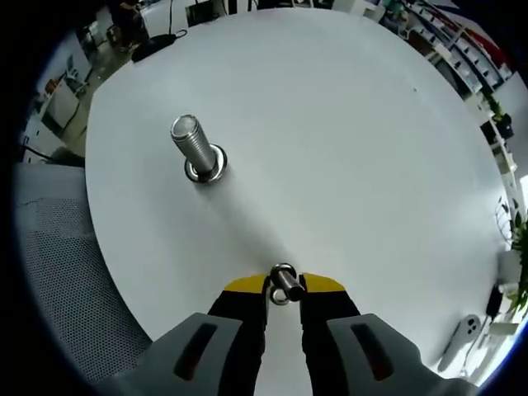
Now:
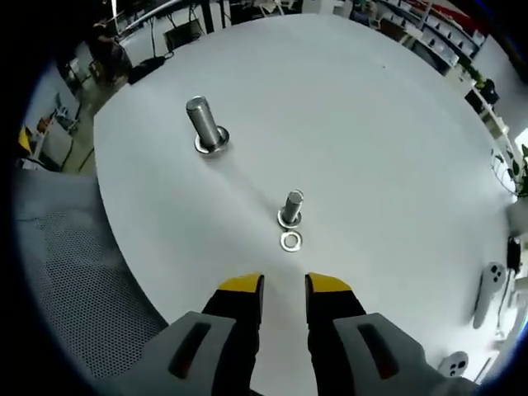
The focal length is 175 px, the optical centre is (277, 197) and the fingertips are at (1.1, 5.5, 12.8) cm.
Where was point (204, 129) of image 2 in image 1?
[195, 158]
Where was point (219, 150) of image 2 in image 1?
[214, 179]
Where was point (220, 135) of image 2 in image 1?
[216, 161]
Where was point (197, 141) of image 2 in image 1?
[189, 167]
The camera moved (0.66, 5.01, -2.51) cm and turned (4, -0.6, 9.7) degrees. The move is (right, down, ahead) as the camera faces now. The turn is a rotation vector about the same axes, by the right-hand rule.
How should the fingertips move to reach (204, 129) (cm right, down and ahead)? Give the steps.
In image 1: (195, 158)
Lens distortion: too large to triangulate
Depth by eye ≈ 13.7 cm
Right of the camera ≈ -6.5 cm
Down from the camera ≈ -6.0 cm
Offset = (right, down, depth) − fingertips = (-6.5, -6.0, 13.7) − (1.1, 5.5, 12.8) = (-7.6, -11.5, 0.9) cm
Is that point where the fingertips would close? no
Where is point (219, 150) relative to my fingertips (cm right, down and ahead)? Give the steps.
In image 1: (214, 179)
Lens distortion: small
Corrected for the turn = (214, 179) rotated by (-4, 0.6, -9.7) degrees = (215, 202)
Shift in y = 202 − 150 = 52 px
Pixels from centre = 202 − 197 = 5 px
Depth = (focal length × move down − pixels from centre × move ahead) / shift = (175 × 5.01 − 5 × (-2.51)) / 52 = (876.75 − (-12.55)) / 52 = 889.3 / 52 = 17.1 cm
Right of the camera ≈ -6.1 cm
Down from the camera ≈ -4.9 cm
Offset = (right, down, depth) − fingertips = (-6.1, -4.9, 17.1) − (1.1, 5.5, 12.8) = (-7.2, -10.4, 4.3) cm
Is that point where the fingertips would close? no
